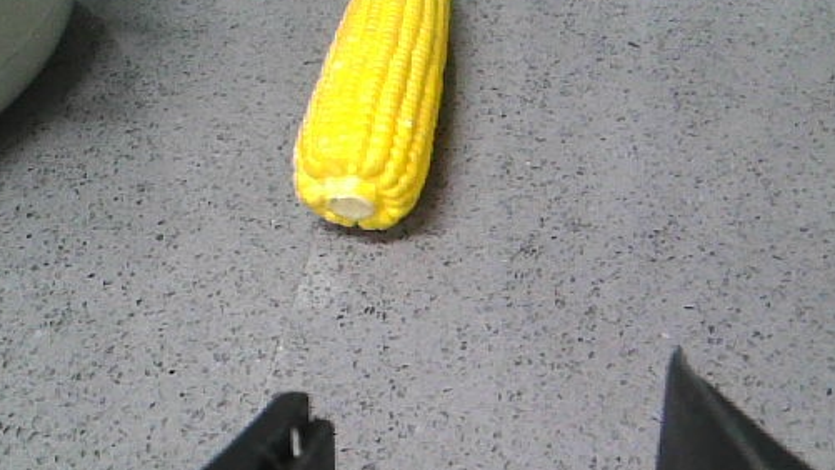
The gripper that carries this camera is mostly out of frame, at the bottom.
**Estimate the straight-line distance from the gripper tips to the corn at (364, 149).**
about 19.4 cm

